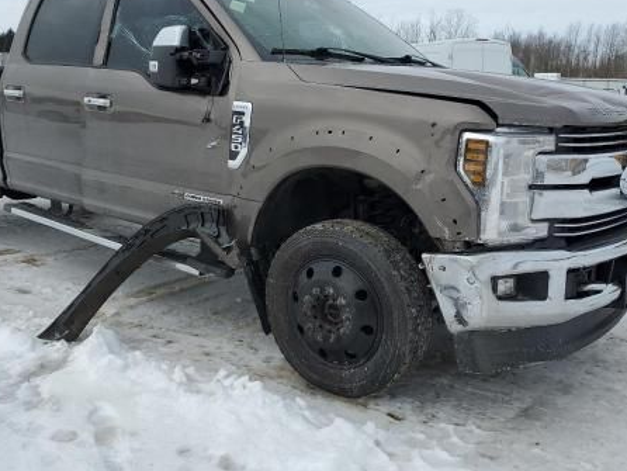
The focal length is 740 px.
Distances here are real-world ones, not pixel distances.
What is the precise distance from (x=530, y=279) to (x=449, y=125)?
2.24ft

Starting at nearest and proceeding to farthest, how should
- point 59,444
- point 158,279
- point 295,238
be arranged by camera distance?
point 59,444 → point 295,238 → point 158,279

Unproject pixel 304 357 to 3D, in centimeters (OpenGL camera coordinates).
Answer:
(-4, -55, -337)

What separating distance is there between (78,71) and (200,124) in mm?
1179

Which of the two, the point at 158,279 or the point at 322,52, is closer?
the point at 322,52

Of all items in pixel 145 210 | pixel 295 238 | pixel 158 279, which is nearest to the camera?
pixel 295 238

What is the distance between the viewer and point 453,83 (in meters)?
3.04

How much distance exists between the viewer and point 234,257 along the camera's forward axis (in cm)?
370

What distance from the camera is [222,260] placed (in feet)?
12.3

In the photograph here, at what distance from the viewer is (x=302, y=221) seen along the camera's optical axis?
3.82m

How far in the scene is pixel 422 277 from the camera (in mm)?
3128

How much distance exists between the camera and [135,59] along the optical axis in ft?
13.7

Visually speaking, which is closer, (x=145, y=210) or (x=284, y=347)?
(x=284, y=347)

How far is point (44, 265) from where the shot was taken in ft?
17.8

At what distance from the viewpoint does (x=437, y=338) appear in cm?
428

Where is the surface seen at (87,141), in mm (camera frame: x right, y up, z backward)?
(-1353, 565, -4389)

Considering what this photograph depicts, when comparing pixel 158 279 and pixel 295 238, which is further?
pixel 158 279

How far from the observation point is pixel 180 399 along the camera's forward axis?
321 cm

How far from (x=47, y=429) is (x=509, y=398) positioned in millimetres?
2065

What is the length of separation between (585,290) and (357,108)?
3.95 feet

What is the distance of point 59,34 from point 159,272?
1760mm

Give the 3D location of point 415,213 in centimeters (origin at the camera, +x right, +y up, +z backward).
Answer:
(42, 9, -307)

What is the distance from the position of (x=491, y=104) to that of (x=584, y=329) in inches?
46.0
